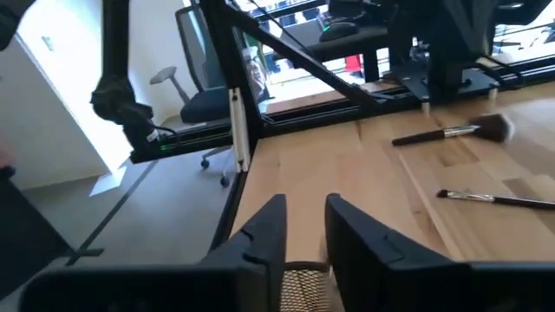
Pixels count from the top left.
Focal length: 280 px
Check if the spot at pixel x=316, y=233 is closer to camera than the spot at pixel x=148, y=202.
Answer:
Yes.
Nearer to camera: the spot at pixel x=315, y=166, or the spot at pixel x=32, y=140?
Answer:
The spot at pixel x=315, y=166.
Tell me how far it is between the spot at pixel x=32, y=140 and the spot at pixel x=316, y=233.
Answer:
Approximately 3.390 m.
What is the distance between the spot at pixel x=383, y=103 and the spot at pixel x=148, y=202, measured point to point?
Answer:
Approximately 2.114 m.
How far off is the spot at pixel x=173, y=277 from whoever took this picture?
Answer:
Approximately 0.035 m.
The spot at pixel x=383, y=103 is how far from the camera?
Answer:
Approximately 0.518 m.
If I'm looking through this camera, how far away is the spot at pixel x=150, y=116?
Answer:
Approximately 0.596 m.
